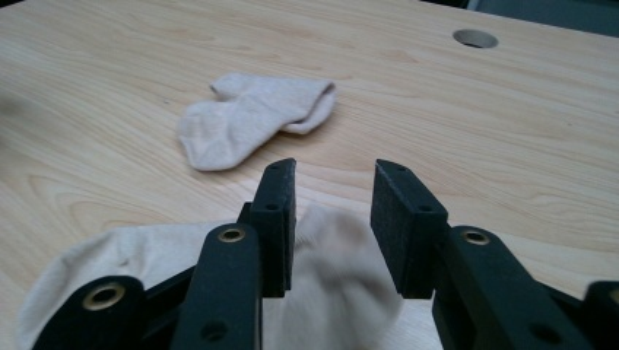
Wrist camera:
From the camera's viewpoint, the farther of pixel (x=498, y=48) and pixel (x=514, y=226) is pixel (x=498, y=48).
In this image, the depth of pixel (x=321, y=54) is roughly 33.3cm.
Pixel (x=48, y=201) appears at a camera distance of 19.7cm.
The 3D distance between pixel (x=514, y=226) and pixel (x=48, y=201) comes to 28.7cm.
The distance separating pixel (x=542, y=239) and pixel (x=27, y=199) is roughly 31.4cm.
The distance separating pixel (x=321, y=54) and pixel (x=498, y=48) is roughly 19.7cm.
